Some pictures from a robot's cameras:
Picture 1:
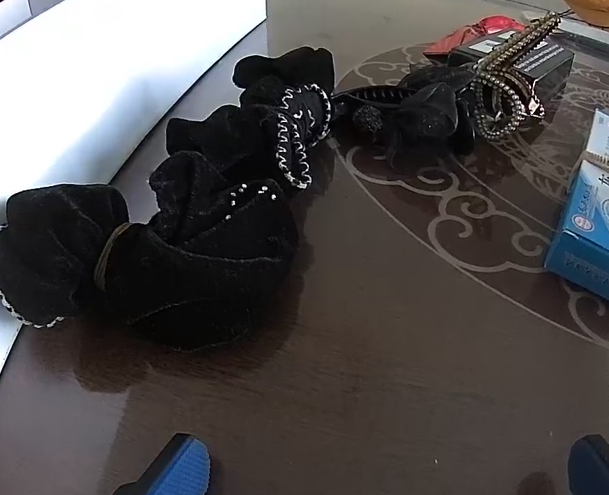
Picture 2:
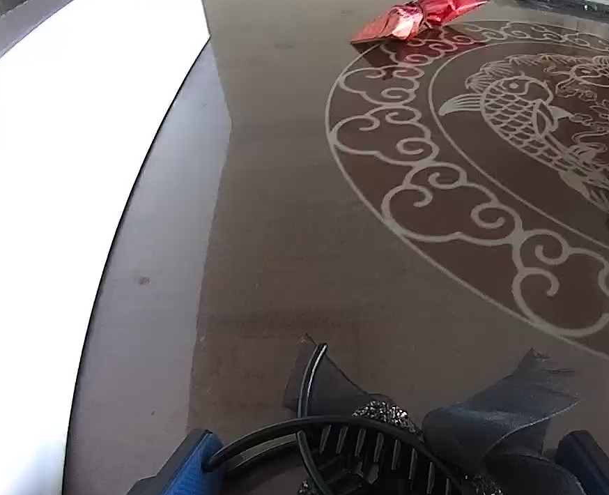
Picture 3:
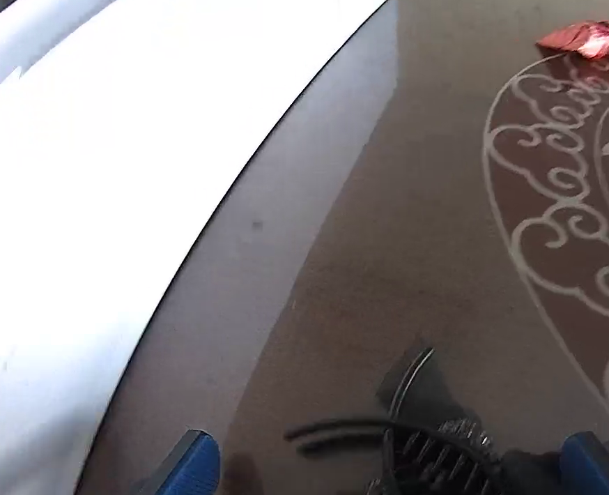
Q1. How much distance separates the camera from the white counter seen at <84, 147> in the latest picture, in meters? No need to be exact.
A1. 0.11

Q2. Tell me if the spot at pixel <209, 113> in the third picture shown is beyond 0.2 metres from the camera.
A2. No.

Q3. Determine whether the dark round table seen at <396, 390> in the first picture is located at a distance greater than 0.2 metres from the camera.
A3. No.

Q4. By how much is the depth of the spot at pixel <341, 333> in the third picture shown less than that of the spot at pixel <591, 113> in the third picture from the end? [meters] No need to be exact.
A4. 0.11

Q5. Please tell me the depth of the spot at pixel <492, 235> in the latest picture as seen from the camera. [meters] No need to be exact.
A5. 0.15

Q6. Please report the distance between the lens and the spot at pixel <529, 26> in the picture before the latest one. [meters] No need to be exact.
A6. 0.31

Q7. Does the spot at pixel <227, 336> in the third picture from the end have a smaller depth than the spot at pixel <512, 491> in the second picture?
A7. No.

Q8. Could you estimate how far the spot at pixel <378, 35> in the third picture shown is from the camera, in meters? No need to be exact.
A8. 0.27

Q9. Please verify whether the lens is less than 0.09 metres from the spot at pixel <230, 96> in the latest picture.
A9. No.

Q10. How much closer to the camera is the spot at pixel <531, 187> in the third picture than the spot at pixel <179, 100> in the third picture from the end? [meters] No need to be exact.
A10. 0.10

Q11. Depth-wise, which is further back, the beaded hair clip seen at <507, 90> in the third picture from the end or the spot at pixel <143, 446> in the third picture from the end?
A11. beaded hair clip seen at <507, 90> in the third picture from the end

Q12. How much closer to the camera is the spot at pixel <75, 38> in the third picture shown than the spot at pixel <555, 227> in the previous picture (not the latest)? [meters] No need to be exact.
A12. 0.06

